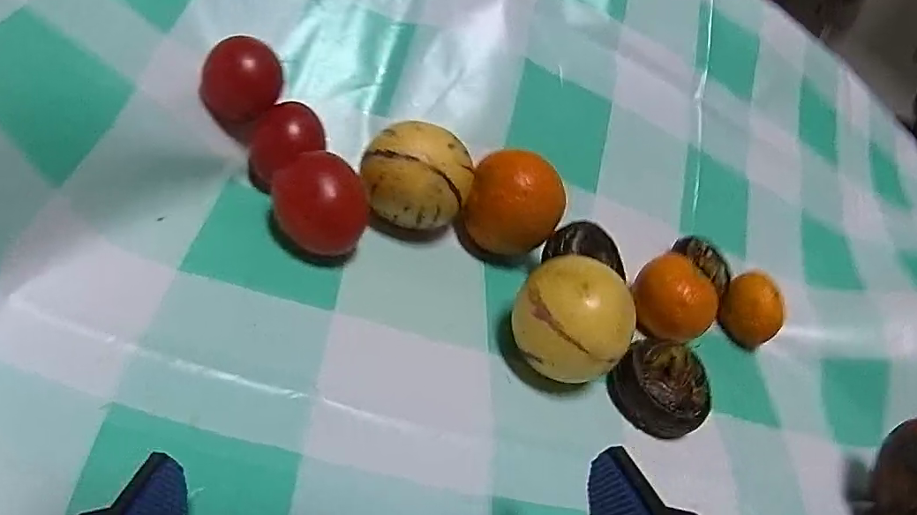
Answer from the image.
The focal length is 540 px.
How far does the dark fruit at (586, 239) sit from the small orange fruit at (512, 211)? Answer in centimeters. Return JSON.
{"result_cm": 3.5}

Could you tell me the width of the small orange fruit at (512, 211)? Answer in centimeters. Return JSON.
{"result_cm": 3.9}

If I'm looking through this camera, how far away is the small orange fruit at (512, 211)? Answer in centimeters. Return JSON.
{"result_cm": 20.9}

In this picture, how far from the camera is the dark fruit at (586, 239)? Answer in centimeters. Return JSON.
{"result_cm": 21.4}

